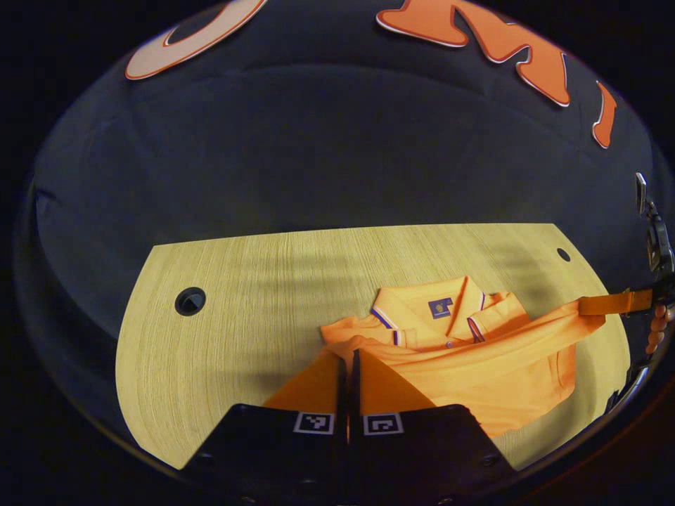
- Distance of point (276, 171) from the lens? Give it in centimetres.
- The depth of point (276, 171) is 27.1 centimetres.
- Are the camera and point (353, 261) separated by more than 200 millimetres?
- Yes.
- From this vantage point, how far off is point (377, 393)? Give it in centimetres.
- The camera is separated from point (377, 393) by 8.6 centimetres.
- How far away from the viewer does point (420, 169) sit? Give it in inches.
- Point (420, 169) has a depth from the camera of 11.6 inches.
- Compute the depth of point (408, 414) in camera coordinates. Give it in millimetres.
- The estimated depth of point (408, 414) from the camera is 59 millimetres.
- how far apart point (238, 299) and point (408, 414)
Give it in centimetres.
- The segment joining point (238, 299) and point (408, 414) has a length of 29.3 centimetres.
